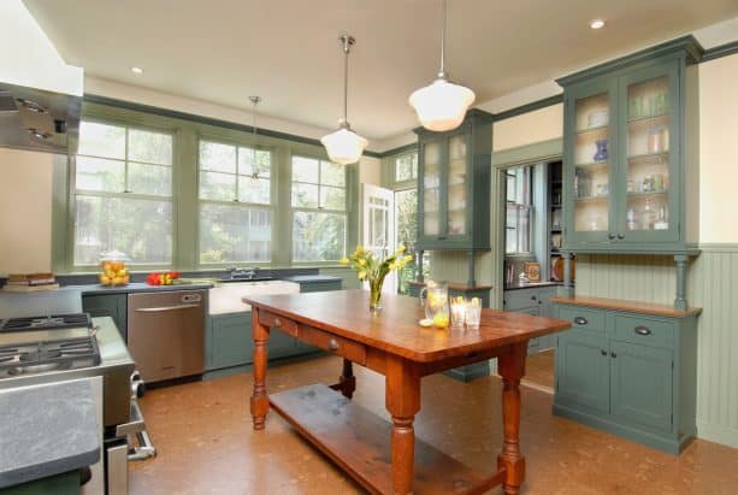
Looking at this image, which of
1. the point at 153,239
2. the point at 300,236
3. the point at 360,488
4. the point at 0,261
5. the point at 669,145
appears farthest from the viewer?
the point at 300,236

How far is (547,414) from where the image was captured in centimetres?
315

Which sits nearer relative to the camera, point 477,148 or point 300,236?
point 477,148

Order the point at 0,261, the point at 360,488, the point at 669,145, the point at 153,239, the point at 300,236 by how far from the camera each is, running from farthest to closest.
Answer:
the point at 300,236
the point at 153,239
the point at 0,261
the point at 669,145
the point at 360,488

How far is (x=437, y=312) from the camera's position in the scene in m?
1.97

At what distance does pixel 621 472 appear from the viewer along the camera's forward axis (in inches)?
91.5

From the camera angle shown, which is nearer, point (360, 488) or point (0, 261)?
point (360, 488)

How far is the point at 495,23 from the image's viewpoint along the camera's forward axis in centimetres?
266

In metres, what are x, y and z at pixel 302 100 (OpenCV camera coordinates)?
(-0.71, -1.59, 4.21)

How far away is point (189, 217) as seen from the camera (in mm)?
4242

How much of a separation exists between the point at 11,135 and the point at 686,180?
3723mm

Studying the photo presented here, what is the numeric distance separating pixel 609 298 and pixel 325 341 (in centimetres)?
249

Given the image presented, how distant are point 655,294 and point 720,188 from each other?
0.85 meters

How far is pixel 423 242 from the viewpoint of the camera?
4.45 m

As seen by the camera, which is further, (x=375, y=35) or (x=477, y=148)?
(x=477, y=148)

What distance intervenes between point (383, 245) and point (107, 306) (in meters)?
3.34

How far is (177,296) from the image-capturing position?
12.0ft

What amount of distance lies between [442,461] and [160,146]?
13.1 feet

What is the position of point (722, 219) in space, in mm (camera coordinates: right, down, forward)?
(2446, -191, 2695)

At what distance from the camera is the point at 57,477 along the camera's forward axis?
680 mm

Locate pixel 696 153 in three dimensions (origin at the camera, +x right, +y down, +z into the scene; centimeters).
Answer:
(232, -66, 276)

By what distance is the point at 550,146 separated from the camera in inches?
141

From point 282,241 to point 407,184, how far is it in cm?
187
